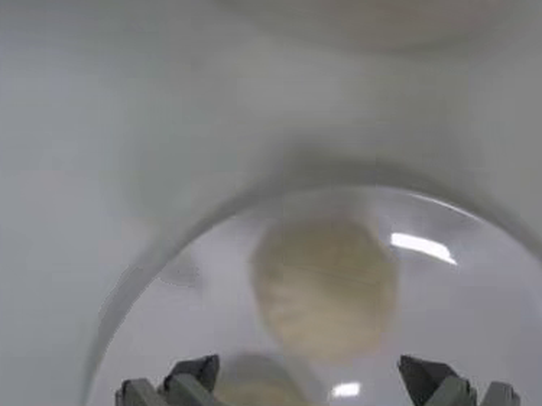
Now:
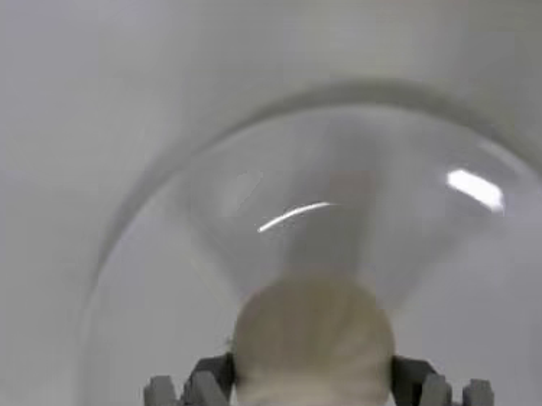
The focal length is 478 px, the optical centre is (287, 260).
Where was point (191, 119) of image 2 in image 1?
[164, 227]
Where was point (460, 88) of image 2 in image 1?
[403, 154]
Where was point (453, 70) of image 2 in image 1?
[392, 139]
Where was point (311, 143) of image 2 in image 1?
[279, 229]
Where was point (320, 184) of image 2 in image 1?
[294, 264]
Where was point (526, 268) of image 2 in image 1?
[500, 304]
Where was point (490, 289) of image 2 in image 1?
[472, 331]
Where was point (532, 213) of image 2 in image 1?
[493, 253]
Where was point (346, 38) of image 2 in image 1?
[292, 130]
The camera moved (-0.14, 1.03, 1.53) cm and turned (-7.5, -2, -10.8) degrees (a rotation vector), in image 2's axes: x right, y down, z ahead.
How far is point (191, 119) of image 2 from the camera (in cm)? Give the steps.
Match in image 1: (164, 227)
Lens distortion: small
With the camera's turn undone = (164, 227) rotated by (7.5, 2, 10.8) degrees = (194, 143)
Disparity in y = 143 − 119 = 24 px
Pixels from centre = 143 − 260 = -117 px
Depth = (focal length × move down − pixels from centre × move ahead) ÷ disparity = (478 × 1.03 − (-117) × 1.53) ÷ 24 = (492.34 − (-179.01)) ÷ 24 = 671.35 ÷ 24 = 28.0 cm
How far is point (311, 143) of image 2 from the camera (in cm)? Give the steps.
Match in image 1: (279, 229)
Lens distortion: small
With the camera's turn undone = (279, 229) rotated by (7.5, 2, 10.8) degrees = (308, 166)
Disparity in y = 166 − 143 = 23 px
Pixels from centre = 166 − 260 = -94 px
Depth = (focal length × move down − pixels from centre × move ahead) ÷ disparity = (478 × 1.03 − (-94) × 1.53) ÷ 23 = (492.34 − (-143.82)) ÷ 23 = 636.16 ÷ 23 = 27.7 cm
